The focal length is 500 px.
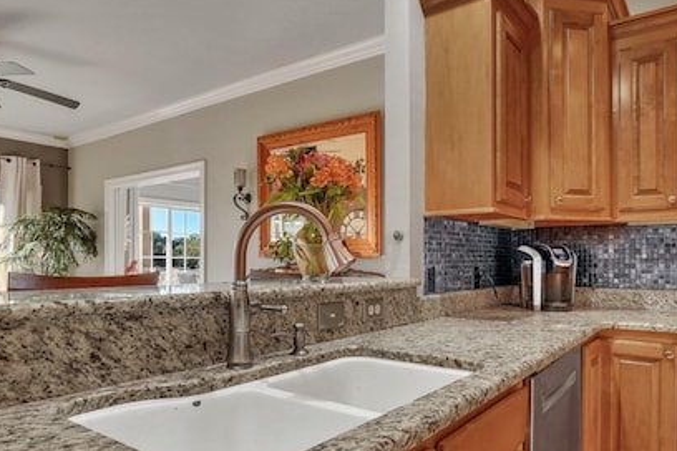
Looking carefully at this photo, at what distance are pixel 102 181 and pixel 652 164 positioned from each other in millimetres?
5594

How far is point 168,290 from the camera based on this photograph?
1.24 metres

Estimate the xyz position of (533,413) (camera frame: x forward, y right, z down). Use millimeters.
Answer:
(1218, 507, 489)

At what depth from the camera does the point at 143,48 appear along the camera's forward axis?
3822 mm

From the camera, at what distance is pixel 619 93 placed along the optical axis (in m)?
2.22

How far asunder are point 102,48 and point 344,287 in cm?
318

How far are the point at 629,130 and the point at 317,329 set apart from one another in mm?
1721

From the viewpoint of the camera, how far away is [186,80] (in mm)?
4424

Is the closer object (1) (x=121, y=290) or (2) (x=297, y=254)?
(1) (x=121, y=290)

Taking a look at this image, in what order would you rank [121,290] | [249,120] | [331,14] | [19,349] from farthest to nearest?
[249,120] > [331,14] > [121,290] > [19,349]

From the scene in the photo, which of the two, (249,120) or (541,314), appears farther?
(249,120)

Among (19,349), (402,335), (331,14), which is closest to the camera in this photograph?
(19,349)

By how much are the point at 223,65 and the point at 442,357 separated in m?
3.43

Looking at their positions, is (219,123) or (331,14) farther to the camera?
(219,123)

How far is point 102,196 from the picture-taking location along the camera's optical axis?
19.7ft

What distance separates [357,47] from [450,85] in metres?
1.79

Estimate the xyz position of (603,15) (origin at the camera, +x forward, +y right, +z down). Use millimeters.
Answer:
(2225, 1205, -948)

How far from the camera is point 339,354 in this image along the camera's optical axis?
135 cm

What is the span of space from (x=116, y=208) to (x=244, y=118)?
2325 mm

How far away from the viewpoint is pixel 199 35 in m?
3.60

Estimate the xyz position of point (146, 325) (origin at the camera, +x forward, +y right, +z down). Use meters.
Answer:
(1.07, -0.39, 0.21)

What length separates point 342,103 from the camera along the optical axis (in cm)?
375

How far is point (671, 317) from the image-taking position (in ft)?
6.30
